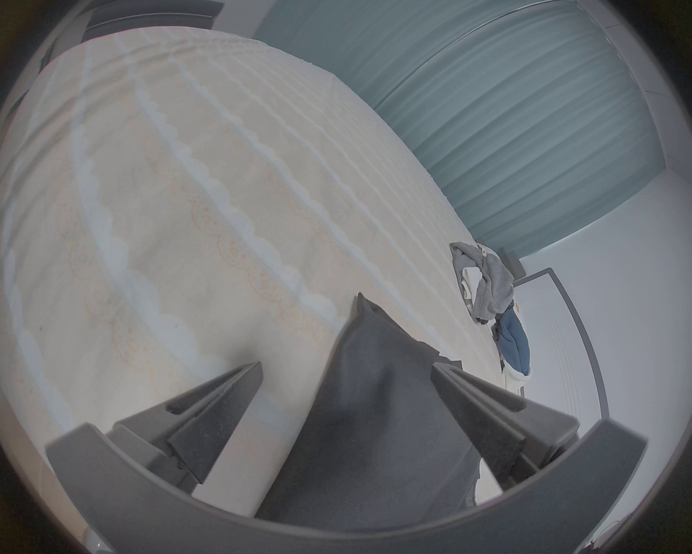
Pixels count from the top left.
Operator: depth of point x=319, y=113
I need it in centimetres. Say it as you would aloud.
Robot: twenty-nine centimetres
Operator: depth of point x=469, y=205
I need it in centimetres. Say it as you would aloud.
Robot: one hundred twenty-five centimetres
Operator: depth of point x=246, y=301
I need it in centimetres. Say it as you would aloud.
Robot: ten centimetres
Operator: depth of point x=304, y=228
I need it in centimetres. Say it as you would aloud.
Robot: sixteen centimetres
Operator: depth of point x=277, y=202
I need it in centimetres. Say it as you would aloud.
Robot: fifteen centimetres
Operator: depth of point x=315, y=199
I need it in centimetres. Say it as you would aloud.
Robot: eighteen centimetres
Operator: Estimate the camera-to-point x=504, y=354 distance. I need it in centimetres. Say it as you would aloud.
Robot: forty-seven centimetres
